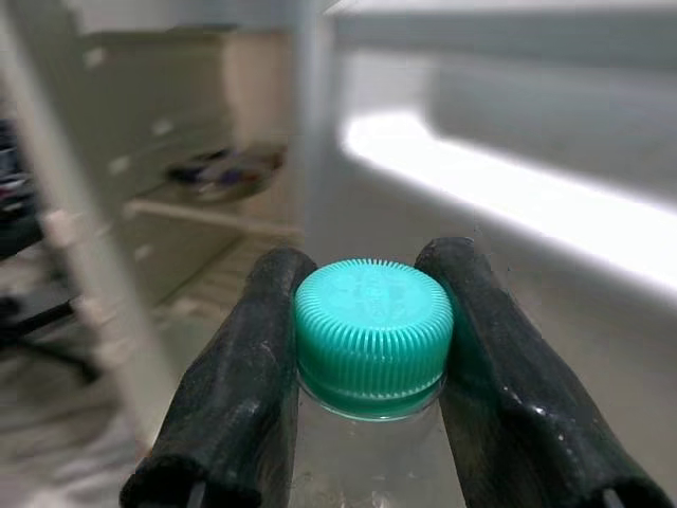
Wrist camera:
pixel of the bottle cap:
(371, 333)
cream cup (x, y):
Not in this picture.
